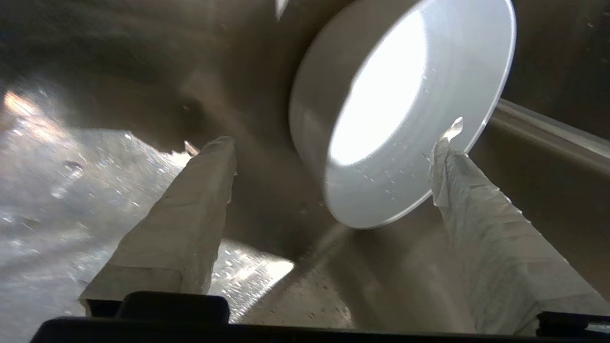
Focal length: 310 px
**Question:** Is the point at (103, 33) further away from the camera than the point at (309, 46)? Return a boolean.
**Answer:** False

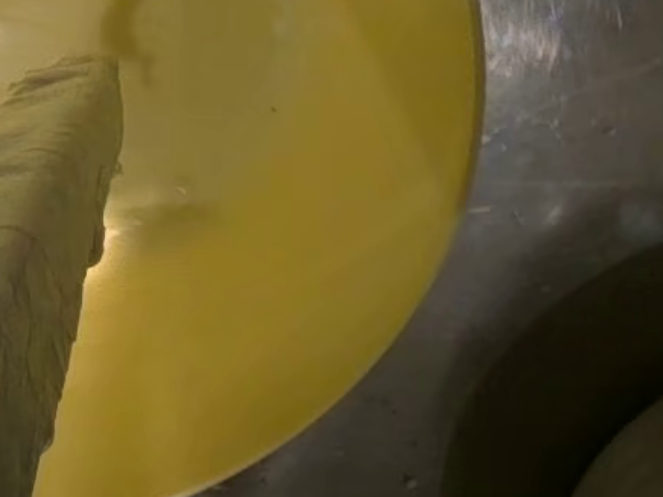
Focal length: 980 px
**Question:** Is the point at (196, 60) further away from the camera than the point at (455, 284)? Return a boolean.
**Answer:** False

